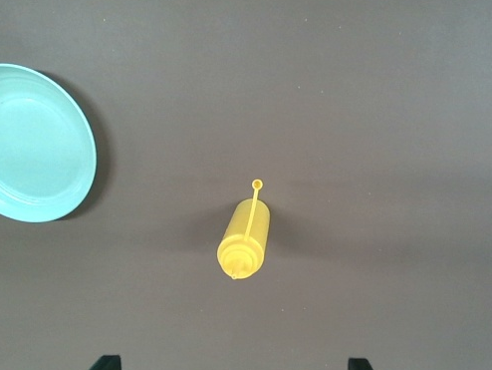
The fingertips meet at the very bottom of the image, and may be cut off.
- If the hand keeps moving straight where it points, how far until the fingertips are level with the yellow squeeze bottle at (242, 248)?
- Around 21.5 centimetres.
